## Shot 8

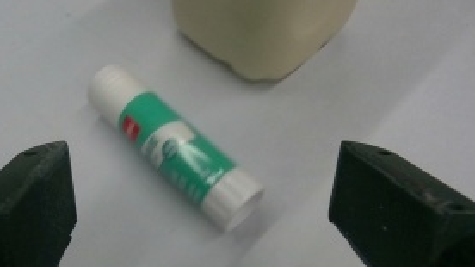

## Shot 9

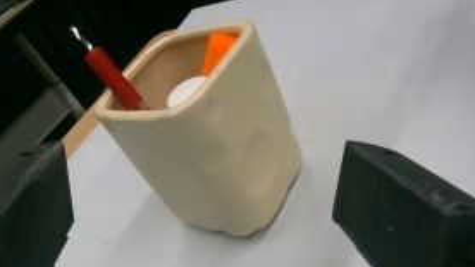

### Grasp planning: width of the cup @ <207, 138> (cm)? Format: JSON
{"estimate_cm": 9.6}

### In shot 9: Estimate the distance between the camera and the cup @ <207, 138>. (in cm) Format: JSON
{"estimate_cm": 18.4}

